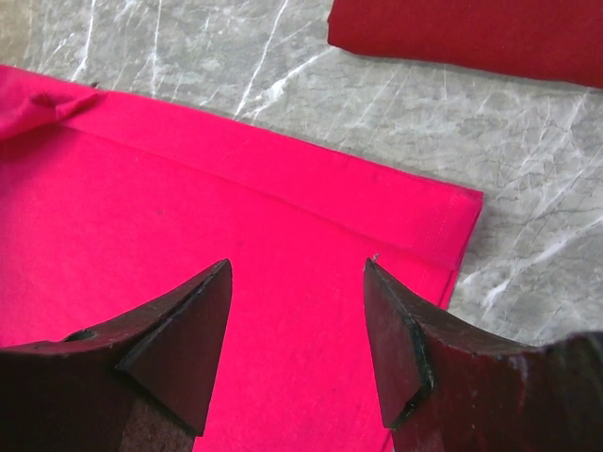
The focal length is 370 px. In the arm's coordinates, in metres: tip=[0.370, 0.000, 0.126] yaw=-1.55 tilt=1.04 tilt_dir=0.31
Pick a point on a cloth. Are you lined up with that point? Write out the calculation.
Cloth: pixel (128, 192)
Going straight down, the gripper lands at: (375, 266)
Gap right in the picture ~ -0.243 m
Gap up in the picture ~ 0.068 m
Picture right, in the arm's axes = (cos(yaw), sin(yaw)) = (cos(-1.55), sin(-1.55)) = (0.021, -1.000)
Picture up, in the arm's axes = (-sin(yaw), cos(yaw)) = (1.000, 0.021)
Move = gap right * picture right + gap up * picture up = -0.243 * (0.021, -1.000) + 0.068 * (1.000, 0.021) = (0.063, 0.244) m
Goal = tip + move = (0.370, 0.000) + (0.063, 0.244) = (0.433, 0.244) m
Length of the move = sqrt(0.063**2 + 0.244**2) = 0.252 m
Lined up (within 0.02 m)? 0.252 >= 0.02, so no
